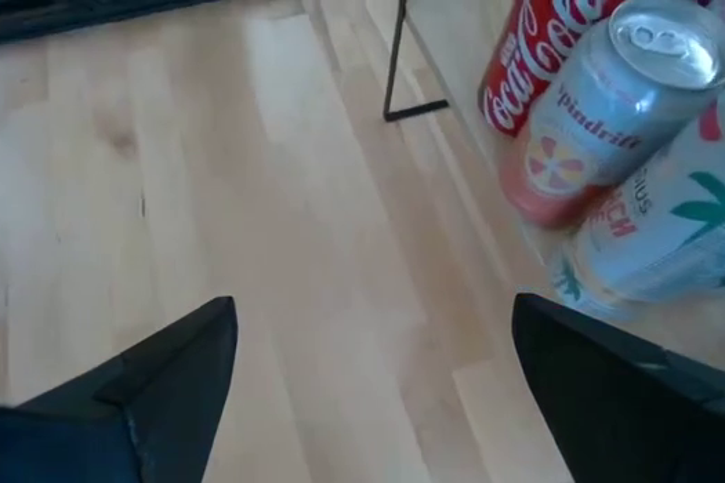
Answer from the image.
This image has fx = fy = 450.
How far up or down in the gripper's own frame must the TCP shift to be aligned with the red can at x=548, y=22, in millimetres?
85 up
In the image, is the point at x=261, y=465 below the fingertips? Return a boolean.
True
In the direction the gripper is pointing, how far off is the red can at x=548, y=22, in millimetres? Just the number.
166
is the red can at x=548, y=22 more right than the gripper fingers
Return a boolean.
True
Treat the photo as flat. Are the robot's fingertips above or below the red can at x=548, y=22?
Below
